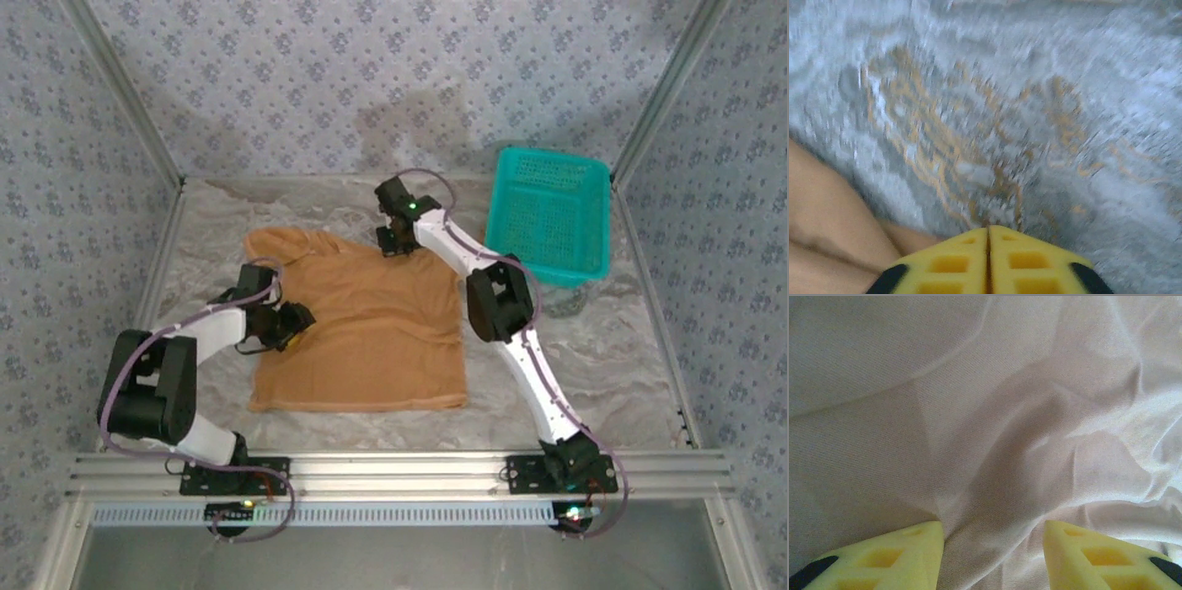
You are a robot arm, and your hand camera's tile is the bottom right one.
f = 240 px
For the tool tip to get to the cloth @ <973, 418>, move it 1 cm to the left, 4 cm up and 1 cm forward.
